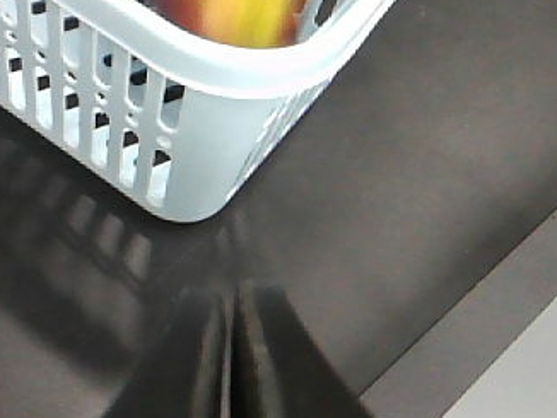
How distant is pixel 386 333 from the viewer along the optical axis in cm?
39.4

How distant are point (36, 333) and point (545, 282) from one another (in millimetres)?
210

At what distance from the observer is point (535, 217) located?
1.484ft

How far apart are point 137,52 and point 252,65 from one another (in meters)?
0.038

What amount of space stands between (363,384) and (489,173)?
147mm

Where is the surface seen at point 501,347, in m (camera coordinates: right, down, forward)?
(0.085, 0.053, 0.336)

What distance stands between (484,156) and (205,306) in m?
0.378

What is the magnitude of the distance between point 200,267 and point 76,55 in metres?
0.113

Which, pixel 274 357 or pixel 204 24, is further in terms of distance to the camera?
pixel 204 24

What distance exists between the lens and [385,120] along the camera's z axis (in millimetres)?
464

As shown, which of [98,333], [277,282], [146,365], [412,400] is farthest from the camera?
[277,282]

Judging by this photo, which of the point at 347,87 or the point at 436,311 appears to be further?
the point at 347,87

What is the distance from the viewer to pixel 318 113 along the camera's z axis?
456 mm

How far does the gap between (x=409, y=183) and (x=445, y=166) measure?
2.6 cm

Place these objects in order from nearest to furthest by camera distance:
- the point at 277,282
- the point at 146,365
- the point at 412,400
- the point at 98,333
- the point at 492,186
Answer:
the point at 146,365
the point at 412,400
the point at 98,333
the point at 277,282
the point at 492,186

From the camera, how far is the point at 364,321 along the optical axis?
0.395 metres

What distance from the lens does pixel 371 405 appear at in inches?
12.30

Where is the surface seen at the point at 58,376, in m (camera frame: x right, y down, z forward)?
(-0.089, 0.068, 0.344)

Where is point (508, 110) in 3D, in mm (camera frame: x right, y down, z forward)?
(131, -57, 489)

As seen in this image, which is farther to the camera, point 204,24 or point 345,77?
point 345,77

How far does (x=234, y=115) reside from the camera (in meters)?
0.311

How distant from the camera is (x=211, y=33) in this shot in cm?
36.8

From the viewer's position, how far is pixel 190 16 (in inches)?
14.52
